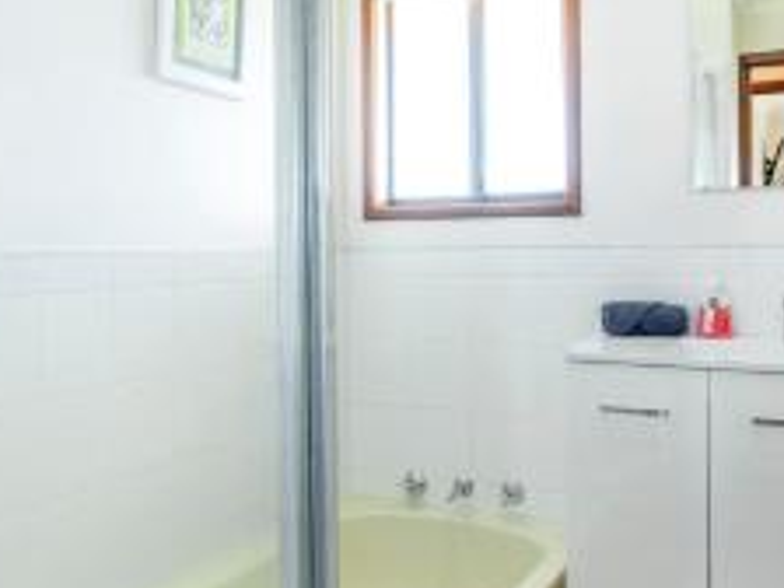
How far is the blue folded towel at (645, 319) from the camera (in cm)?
236.1
